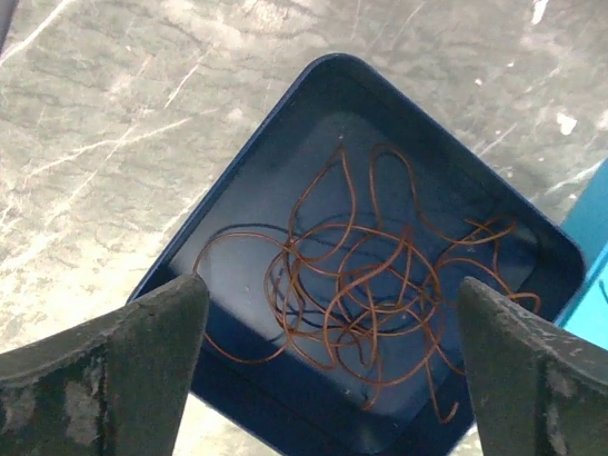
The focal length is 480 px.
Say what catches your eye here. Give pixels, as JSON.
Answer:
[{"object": "reddish cables", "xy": [352, 289]}, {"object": "navy tray", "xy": [238, 176]}]

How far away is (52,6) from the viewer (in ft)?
0.916

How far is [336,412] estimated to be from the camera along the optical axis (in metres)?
0.309

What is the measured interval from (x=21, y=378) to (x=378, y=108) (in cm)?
24.5

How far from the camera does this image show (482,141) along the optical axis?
0.288m

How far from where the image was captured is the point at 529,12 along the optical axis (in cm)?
27.9

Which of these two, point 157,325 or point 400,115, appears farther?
point 400,115

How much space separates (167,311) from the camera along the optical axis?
12.0cm

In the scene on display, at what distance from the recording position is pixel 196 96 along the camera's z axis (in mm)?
285

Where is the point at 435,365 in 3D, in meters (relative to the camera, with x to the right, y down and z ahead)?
(0.085, 0.089, 0.304)

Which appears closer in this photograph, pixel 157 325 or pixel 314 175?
pixel 157 325

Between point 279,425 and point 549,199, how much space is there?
0.716 ft

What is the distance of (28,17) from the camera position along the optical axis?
280mm

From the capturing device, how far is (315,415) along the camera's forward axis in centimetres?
30.9

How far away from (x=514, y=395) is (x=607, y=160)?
256 mm

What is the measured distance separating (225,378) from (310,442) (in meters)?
0.065

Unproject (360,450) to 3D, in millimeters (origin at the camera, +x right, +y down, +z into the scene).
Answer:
(38, 145, 311)
